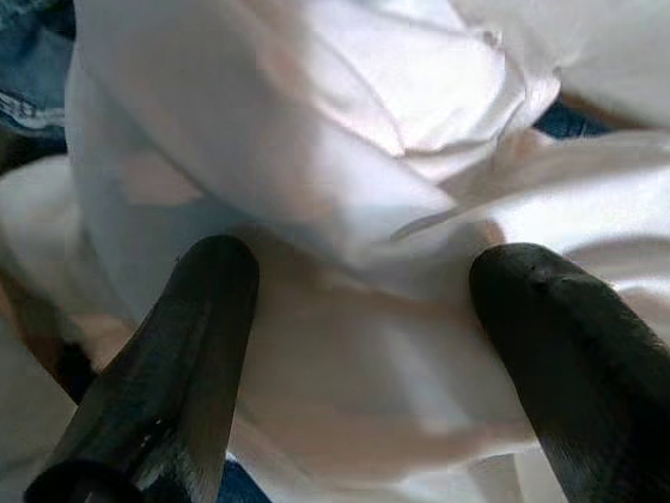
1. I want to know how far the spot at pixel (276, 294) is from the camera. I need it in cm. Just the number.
10.2
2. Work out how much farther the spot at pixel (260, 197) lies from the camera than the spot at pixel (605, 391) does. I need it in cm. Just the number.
2.7
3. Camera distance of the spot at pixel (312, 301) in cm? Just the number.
10.1
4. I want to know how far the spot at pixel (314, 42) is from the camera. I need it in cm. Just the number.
8.8
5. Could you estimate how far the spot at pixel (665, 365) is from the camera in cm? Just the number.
6.1
